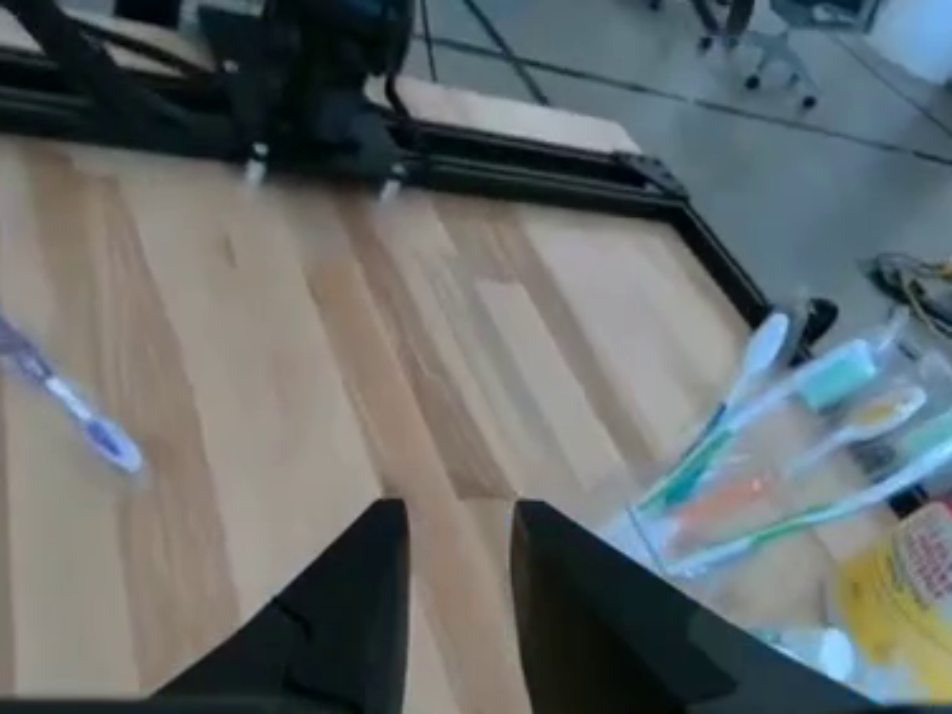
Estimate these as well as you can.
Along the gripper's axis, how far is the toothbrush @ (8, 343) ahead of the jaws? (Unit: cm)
about 28.4 cm
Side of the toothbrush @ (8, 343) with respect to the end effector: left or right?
left
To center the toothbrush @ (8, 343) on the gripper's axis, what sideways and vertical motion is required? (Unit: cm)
left by 19.2 cm, then down by 6.1 cm
